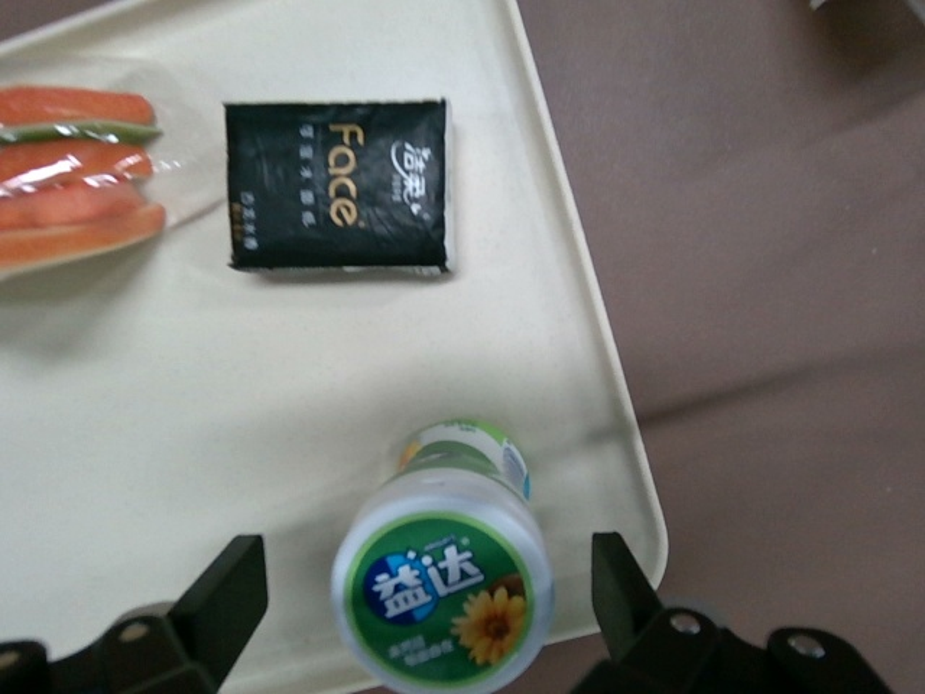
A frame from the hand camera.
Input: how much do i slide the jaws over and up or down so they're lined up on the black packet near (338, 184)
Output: Left: 1.2 inches / up: 4.0 inches.
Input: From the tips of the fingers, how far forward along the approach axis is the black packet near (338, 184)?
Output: About 1.4 inches.
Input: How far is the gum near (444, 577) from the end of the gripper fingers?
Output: About 1.0 inches.
